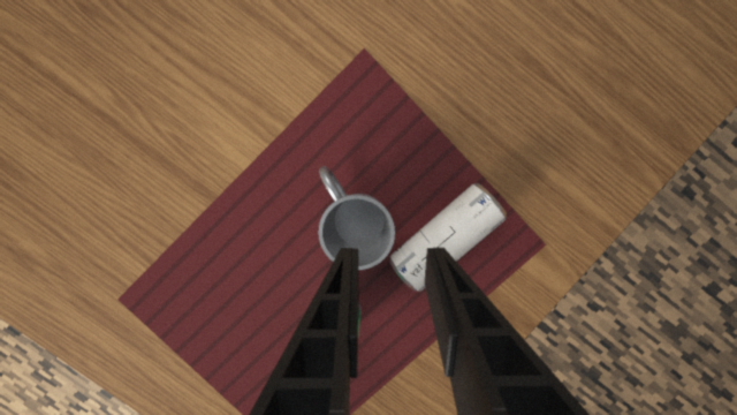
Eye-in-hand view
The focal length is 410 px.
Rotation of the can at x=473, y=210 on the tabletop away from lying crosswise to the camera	42°
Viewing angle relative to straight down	9°
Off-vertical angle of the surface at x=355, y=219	90°
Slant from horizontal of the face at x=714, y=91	0°
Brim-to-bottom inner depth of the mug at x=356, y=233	6.4 cm
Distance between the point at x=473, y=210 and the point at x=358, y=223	13.6 cm
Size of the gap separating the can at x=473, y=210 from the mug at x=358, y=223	1.5 cm
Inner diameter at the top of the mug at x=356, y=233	7.2 cm
